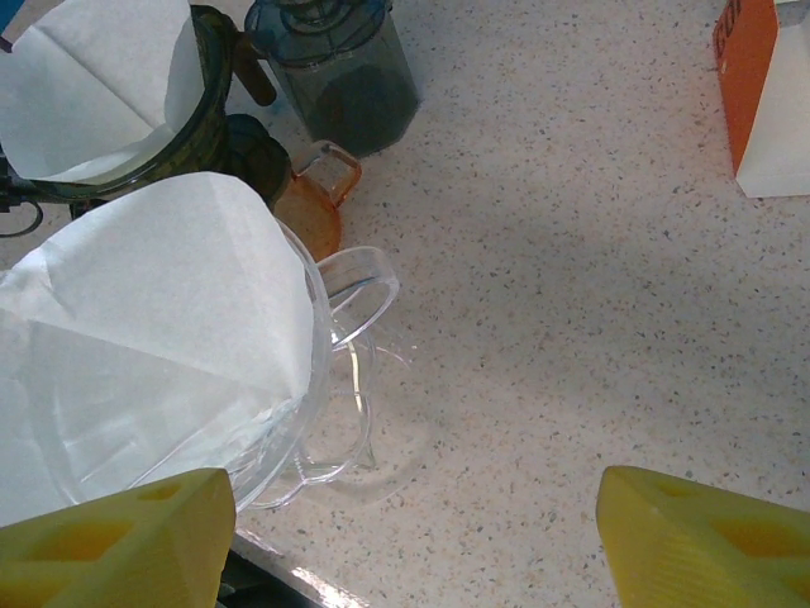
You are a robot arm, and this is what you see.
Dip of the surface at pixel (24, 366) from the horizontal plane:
56°
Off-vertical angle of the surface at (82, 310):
34°
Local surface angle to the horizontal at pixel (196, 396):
38°
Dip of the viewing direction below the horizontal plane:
67°
